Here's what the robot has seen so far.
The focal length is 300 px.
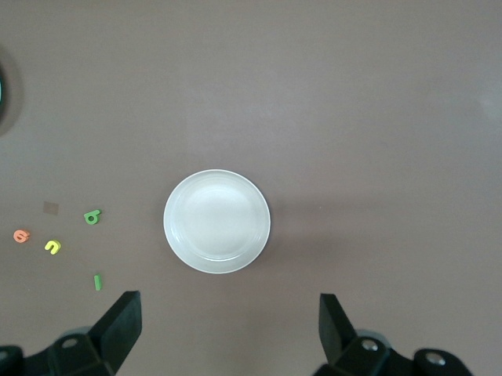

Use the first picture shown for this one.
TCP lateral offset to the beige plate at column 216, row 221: 6 cm to the left
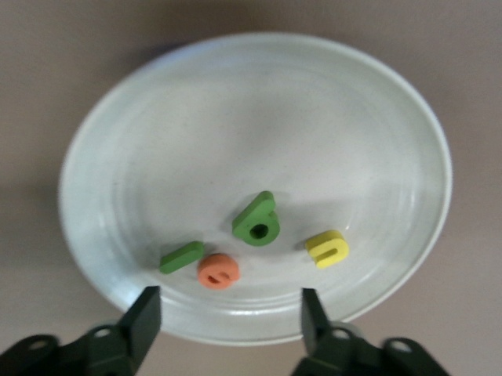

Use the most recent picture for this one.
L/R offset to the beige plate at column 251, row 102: 1 cm to the right
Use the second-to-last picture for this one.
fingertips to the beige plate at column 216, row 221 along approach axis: 42 cm
